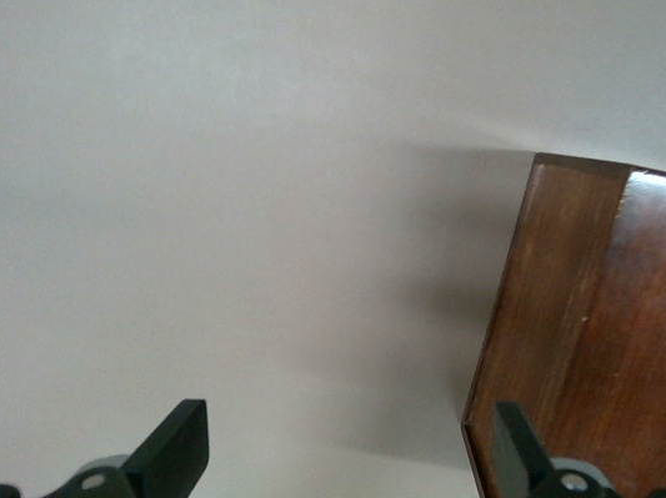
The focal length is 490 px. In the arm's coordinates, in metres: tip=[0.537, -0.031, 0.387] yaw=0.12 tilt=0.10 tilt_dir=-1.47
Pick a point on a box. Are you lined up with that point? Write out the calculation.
Box: at (639, 350)
Where the gripper would land: (371, 232)
Error right in the picture ≈ 0.201 m
Error up in the picture ≈ -0.057 m
Picture right, in the arm's axes = (cos(yaw), sin(yaw)) = (cos(0.12), sin(0.12)) = (0.993, 0.120)
Picture up, in the arm's axes = (-sin(yaw), cos(yaw)) = (-0.120, 0.993)
Move = error right × picture right + error up × picture up = 0.201 × (0.993, 0.120) + (-0.057) × (-0.120, 0.993) = (0.206, -0.032) m
New position = tip + move = (0.537, -0.031) + (0.206, -0.032) = (0.743, -0.063) m
Distance to move = √(0.206² + (-0.032)²) = 0.208 m
Lined up (within 0.02 m)? 0.208 ≥ 0.02, so no
